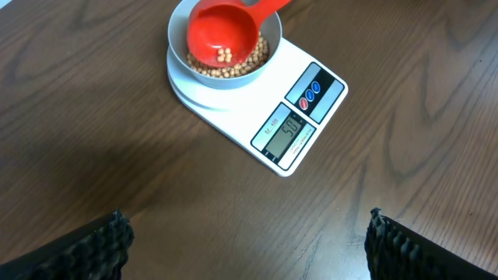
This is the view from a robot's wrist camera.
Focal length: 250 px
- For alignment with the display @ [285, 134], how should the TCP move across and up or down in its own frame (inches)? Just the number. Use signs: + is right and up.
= [+2, -2]
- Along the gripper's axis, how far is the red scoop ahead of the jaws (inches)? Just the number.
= 7
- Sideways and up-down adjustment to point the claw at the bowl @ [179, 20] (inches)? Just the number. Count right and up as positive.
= [-3, +3]
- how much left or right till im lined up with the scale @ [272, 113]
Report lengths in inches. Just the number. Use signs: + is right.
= +1
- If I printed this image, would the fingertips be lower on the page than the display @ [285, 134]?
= yes
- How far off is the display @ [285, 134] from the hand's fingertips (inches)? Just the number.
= 9
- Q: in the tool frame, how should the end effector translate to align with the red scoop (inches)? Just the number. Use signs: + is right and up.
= [-1, +3]
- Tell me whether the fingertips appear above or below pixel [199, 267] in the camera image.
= above
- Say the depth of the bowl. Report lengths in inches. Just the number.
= 11
